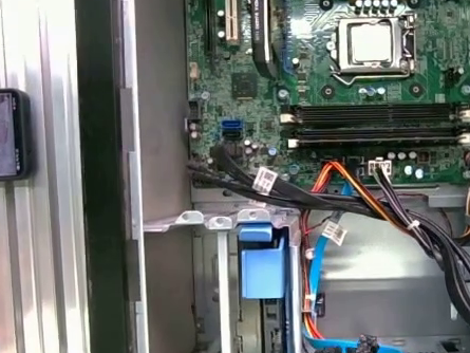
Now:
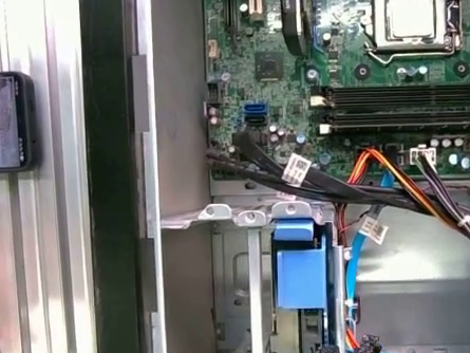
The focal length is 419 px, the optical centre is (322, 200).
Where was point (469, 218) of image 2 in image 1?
[417, 222]
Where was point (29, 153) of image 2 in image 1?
[24, 163]
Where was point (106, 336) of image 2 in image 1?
[97, 321]
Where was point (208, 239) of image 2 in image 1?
[189, 241]
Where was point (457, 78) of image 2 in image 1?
[413, 98]
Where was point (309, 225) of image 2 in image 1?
[268, 229]
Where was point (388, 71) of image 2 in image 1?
[350, 91]
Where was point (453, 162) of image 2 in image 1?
[408, 172]
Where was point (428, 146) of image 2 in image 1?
[385, 158]
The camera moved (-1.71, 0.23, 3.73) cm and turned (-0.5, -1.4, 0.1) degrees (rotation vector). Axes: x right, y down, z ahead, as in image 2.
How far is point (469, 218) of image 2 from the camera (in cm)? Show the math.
Same point in image 1: (417, 222)
Lens distortion: small
Corrected for the turn = (417, 222) rotated by (0.5, 1.4, -0.1) degrees = (428, 218)
Shift in x = 428 − 469 = -41 px
Pixels from centre = 428 − 322 = 106 px
Depth = (focal length × move right − pixels from centre × move ahead) / shift = (419 × (-1.71) − 106 × 3.73) / (-41) = (-716.49 − 395.38) / (-41) = -1111.87 / (-41) = 27.1 cm
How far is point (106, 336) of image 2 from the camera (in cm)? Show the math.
Same point in image 1: (97, 321)
Lens distortion: small
Corrected for the turn = (97, 321) rotated by (0.5, 1.4, -0.1) degrees = (111, 316)
Shift in y = 316 − 336 = -20 px
Pixels from centre = 316 − 200 = 116 px
Depth = (focal length × move down − pixels from centre × move ahead) / shift = (419 × 0.23 − 116 × 3.73) / (-20) = (96.37 − 432.68) / (-20) = -336.31 / (-20) = 16.8 cm
